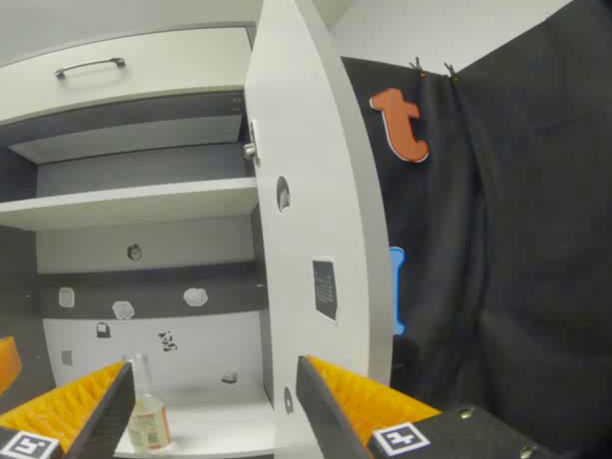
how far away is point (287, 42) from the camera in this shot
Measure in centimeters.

roughly 21.5 centimetres

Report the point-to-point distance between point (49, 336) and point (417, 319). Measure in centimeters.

roughly 96.4 centimetres

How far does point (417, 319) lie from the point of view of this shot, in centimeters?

roughly 88.1 centimetres

